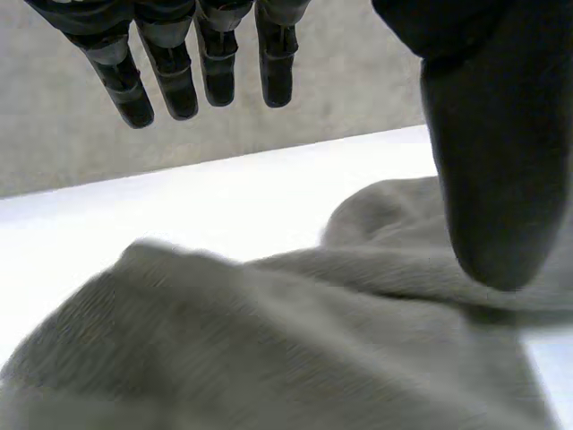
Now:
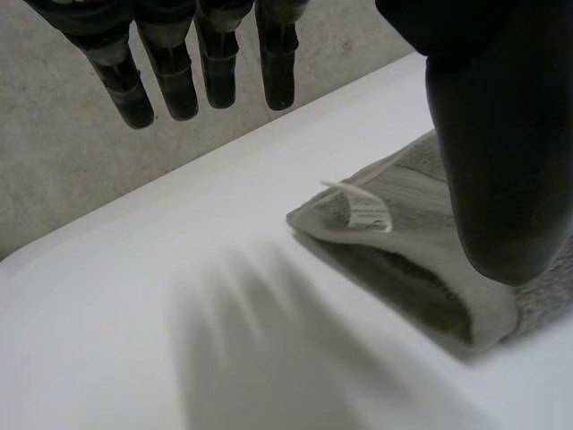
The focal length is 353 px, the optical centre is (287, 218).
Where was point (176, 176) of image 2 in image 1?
[128, 184]
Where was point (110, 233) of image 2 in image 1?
[38, 228]
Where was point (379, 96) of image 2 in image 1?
[345, 164]
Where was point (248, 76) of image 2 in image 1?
[229, 107]
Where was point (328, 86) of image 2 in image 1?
[300, 138]
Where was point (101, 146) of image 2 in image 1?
[55, 131]
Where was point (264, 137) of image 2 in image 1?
[229, 171]
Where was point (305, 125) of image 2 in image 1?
[272, 172]
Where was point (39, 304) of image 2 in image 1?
out of view
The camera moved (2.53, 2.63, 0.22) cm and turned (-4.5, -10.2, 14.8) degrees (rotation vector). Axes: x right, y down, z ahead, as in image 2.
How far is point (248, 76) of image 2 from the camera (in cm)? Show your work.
Match in image 1: (229, 107)
Lens distortion: small
Corrected for the turn = (229, 107) rotated by (4.5, 10.2, -14.8) degrees = (261, 89)
Shift in x = 261 - 248 = 13 px
Pixels from centre = 261 - 287 = -26 px
Depth = (focal length · move right - pixels from centre · move ahead) / shift = (353 · 2.53 - (-26) · 0.22) / 13 = (893.09 - (-5.72)) / 13 = 898.81 / 13 = 69.1 cm
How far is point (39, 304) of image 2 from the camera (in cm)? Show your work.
Match in image 1: out of view, so can't triangulate
Depth by eye ≈ 40.3 cm
